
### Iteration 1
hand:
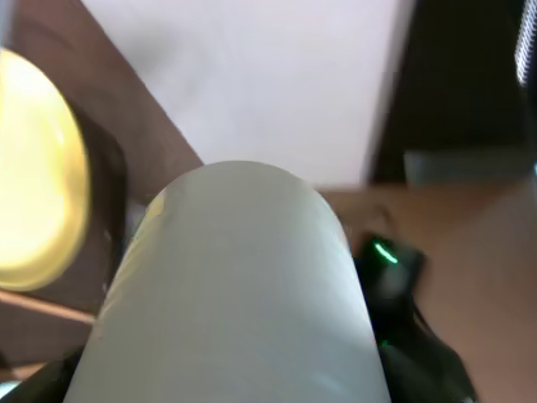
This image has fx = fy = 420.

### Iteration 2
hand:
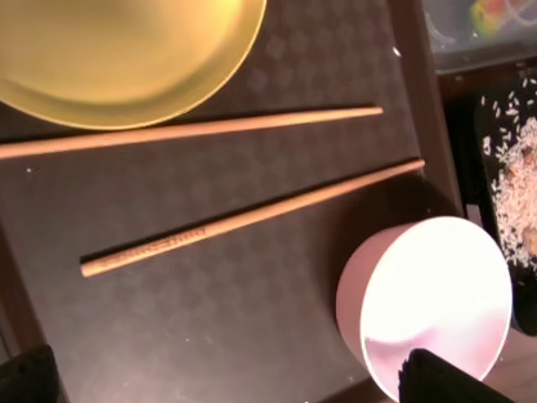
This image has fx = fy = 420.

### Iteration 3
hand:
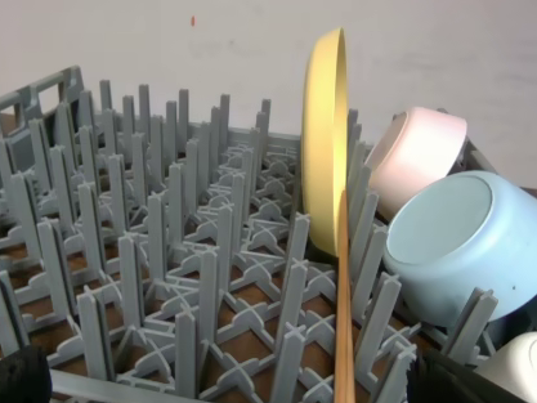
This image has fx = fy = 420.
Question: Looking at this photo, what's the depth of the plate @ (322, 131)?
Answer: approximately 277 mm

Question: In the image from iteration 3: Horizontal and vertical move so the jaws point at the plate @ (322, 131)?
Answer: right by 61 mm, up by 4 mm

